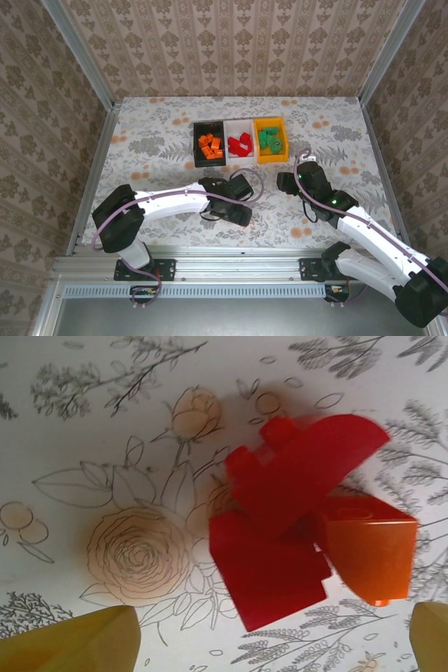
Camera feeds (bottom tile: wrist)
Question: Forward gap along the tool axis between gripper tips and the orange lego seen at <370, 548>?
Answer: 2.1 cm

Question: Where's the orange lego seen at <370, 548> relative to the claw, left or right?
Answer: right

